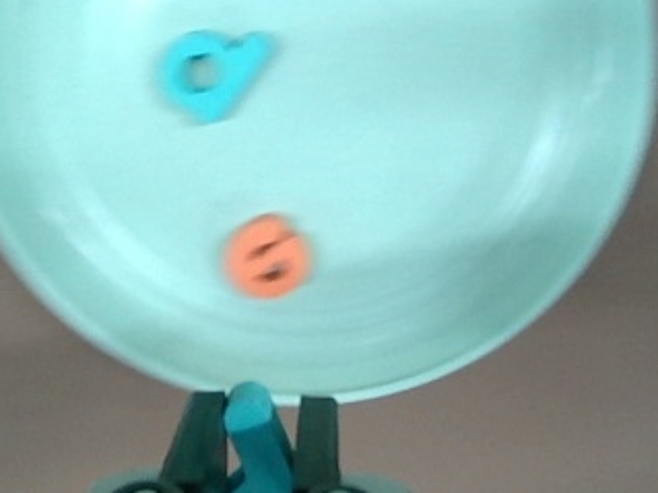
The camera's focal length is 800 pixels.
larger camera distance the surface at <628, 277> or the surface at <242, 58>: the surface at <628, 277>
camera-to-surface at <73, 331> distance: 27.0 cm
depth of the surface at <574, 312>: 27.4 cm
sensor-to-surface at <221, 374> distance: 25.4 cm
